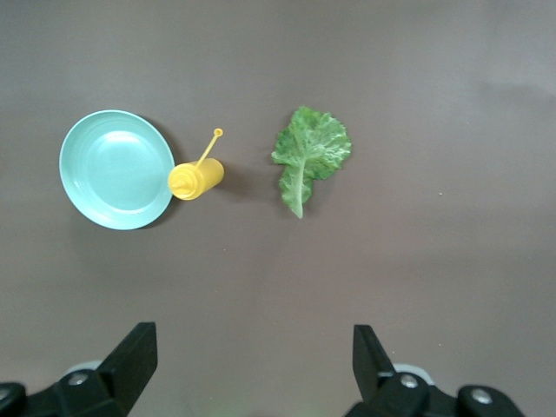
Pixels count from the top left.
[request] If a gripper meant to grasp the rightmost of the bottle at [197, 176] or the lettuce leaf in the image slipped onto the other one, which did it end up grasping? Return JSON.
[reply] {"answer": "the bottle"}
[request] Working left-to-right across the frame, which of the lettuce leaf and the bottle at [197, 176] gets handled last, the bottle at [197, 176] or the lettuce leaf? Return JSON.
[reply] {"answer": "the lettuce leaf"}
